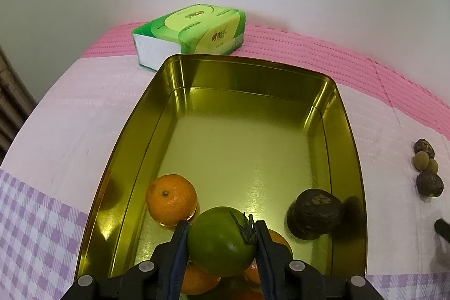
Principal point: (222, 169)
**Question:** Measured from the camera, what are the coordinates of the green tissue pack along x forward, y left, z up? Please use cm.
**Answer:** (19.8, 3.0, 16.0)

